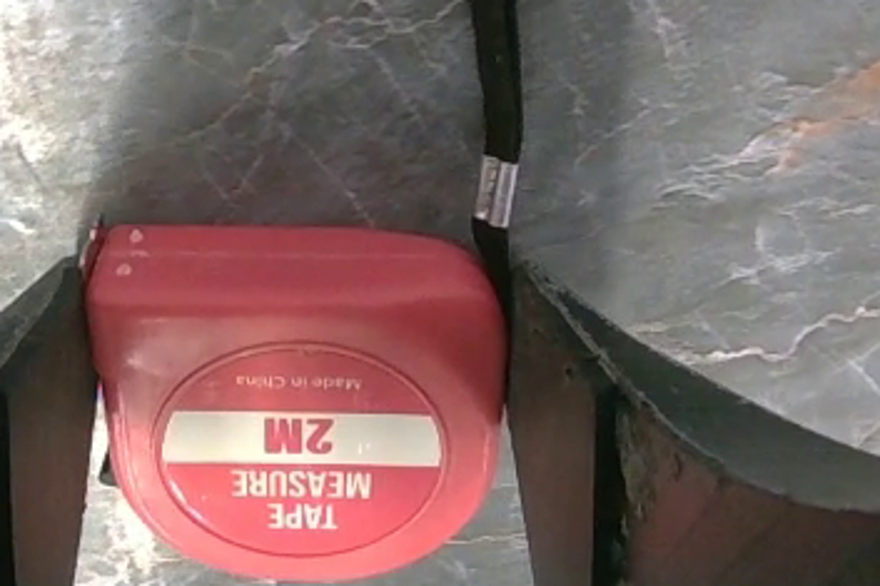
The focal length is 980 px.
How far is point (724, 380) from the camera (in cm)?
16.2
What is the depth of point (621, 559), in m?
0.09
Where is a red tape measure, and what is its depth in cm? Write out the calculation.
Location: (292, 405)
Edge pixels: (103, 402), (504, 402)
Apparent span = 504 − 103 = 401 px
Real span ≈ 5.7 cm
Distance = focal length × real span / apparent span = 980 × 5.7 / 401 = 13.9 cm
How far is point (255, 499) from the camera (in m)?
0.14
